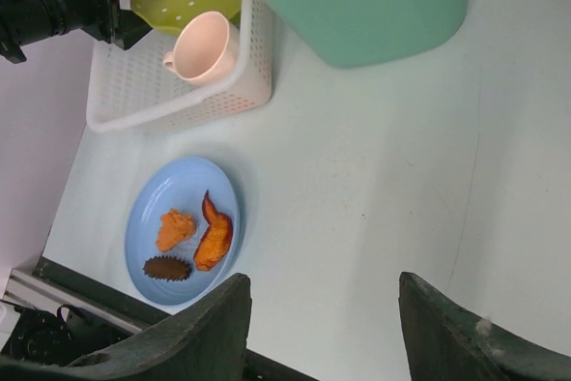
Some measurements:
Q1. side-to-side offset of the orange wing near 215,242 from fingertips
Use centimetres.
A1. 13.5 centimetres left to line up with the orange wing near 215,242.

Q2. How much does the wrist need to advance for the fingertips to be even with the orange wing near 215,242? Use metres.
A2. 0.233 metres along the approach axis.

